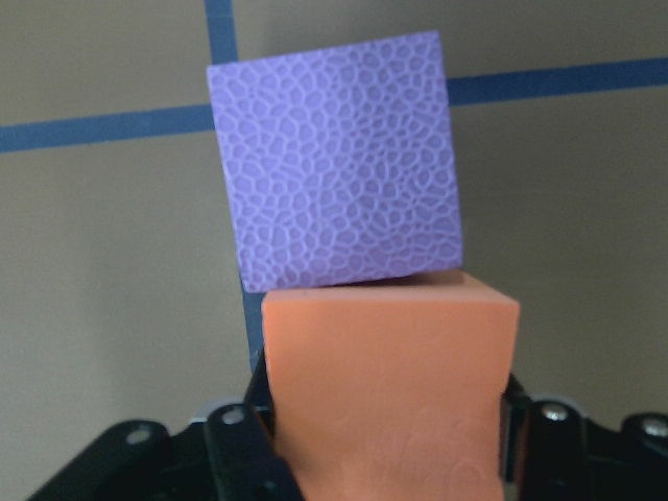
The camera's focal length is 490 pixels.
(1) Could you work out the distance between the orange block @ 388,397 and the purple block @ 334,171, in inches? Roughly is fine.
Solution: 2 inches
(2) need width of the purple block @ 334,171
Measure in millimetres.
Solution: 55 millimetres
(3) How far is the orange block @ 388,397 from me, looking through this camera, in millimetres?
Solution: 119 millimetres
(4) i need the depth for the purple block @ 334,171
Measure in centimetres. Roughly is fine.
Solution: 12 centimetres
